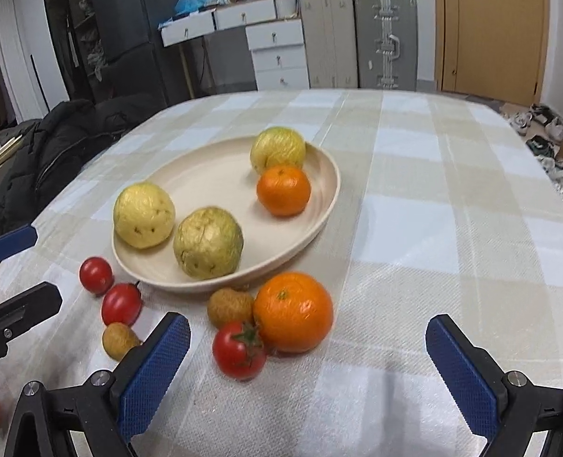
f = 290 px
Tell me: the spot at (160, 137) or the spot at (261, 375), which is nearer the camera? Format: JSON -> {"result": "spot at (261, 375)"}
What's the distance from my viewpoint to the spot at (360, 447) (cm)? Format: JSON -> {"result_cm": 10.6}
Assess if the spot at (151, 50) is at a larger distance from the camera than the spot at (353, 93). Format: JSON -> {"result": true}
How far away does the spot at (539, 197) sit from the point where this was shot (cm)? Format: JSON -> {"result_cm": 20.7}
